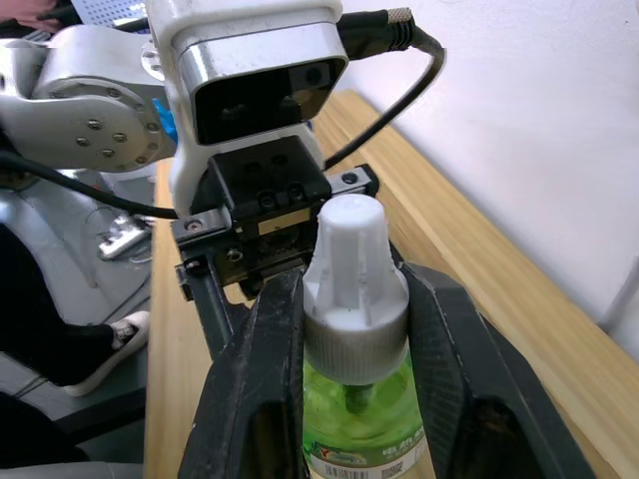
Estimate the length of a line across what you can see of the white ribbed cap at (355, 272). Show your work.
Physical size ≈ 4.5 cm
Endpoints: (353, 193), (358, 385)
Size in pixels = √((358 − 353)² + (385 − 193)²) = 192 px
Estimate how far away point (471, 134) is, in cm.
32.2
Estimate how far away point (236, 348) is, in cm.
6.8
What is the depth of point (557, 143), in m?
0.237
